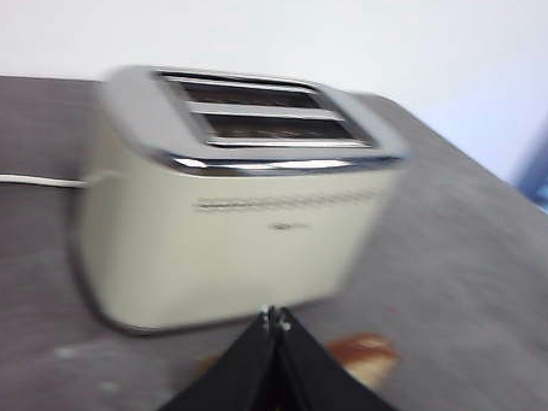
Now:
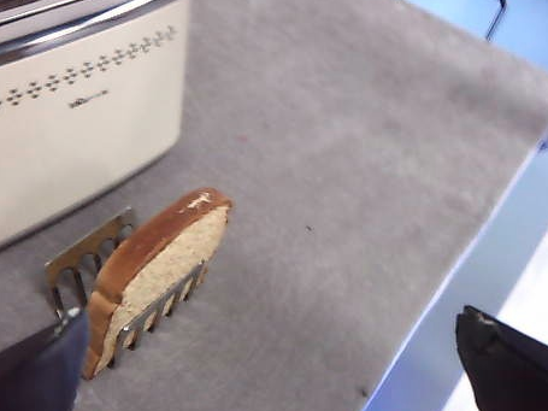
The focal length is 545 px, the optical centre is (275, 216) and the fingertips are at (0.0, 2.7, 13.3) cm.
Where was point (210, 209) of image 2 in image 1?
[380, 357]
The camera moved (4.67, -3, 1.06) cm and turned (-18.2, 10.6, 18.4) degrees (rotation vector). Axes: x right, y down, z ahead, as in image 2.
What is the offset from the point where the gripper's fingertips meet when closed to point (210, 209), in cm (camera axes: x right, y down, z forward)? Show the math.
In image 1: (380, 357)
Lens distortion: small
Without the rotation = (380, 357) rotated by (18.2, -10.6, -18.4) degrees = (288, 160)
Disparity in x = 288 − 210 = 78 px
Pixels from centre = 288 − 275 = 13 px
Depth = (focal length × move right − pixels from centre × move ahead) / disparity = (545 × 4.67 − 13 × 1.06) / 78 = (2545.15 − 13.78) / 78 = 2531.37 / 78 = 32.5 cm
Right of the camera = (x − centre x) × depth / focal length = (210 − 275) × 32.5 / 545 = -3.9 cm
Down from the camera = (y − centre y) × depth / focal length = (209 − 216) × 32.5 / 545 = -0.4 cm
Offset = (right, down, depth) − fingertips = (-3.9, -0.4, 32.5) − (0.0, 2.7, 13.3) = (-3.9, -3.1, 19.2) cm
Would the fingertips close on that exact spot? no
